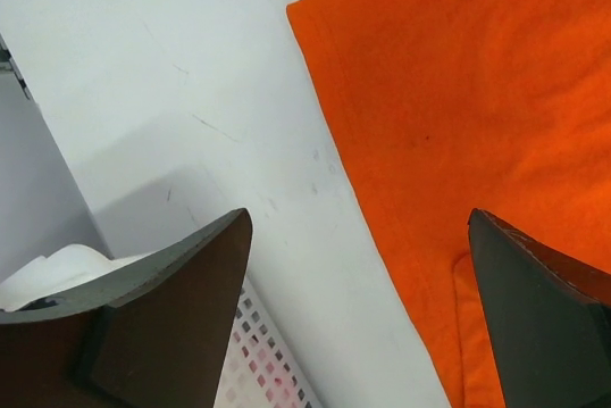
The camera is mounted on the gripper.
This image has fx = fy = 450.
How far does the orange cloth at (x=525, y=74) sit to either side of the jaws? right: 8 cm
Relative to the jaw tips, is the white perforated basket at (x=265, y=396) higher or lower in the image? lower
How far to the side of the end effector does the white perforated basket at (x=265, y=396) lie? left: 6 cm
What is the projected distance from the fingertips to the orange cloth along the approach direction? 9 cm
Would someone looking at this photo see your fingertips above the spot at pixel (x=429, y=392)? yes
